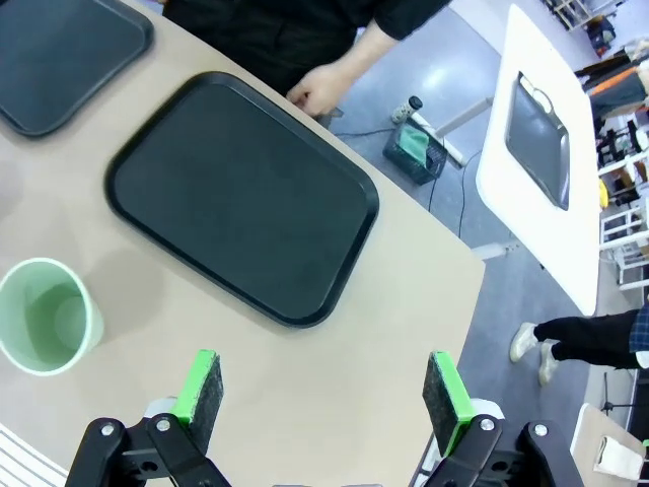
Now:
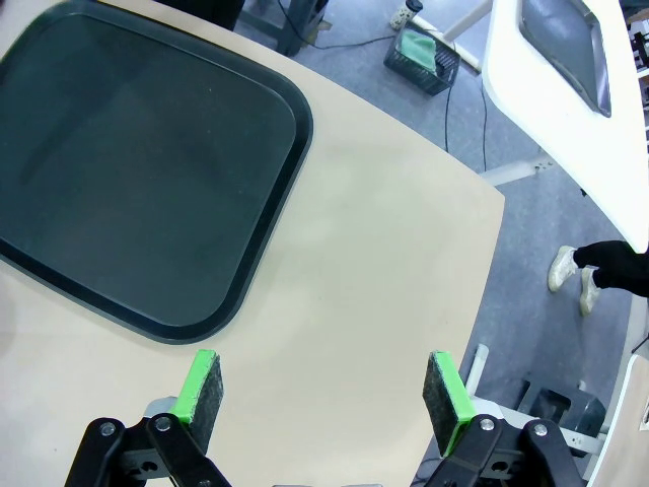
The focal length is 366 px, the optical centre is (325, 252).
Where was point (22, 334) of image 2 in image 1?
[168, 311]
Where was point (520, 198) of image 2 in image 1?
[488, 277]
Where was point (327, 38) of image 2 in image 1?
[338, 125]
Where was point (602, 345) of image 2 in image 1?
[559, 413]
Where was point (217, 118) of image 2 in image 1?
[323, 190]
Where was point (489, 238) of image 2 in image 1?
[475, 289]
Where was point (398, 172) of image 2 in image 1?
[423, 241]
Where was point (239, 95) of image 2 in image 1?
[336, 178]
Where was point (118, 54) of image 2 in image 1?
[258, 128]
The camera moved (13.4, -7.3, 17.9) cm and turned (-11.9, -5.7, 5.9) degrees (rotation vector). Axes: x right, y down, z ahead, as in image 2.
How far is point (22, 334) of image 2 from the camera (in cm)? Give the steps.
Match in image 1: (168, 311)
Lens distortion: too large to triangulate
Estimated depth ≈ 24.1 cm
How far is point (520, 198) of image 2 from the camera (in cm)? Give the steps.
Match in image 1: (488, 277)
Lens distortion: too large to triangulate
Estimated depth ≈ 156.8 cm
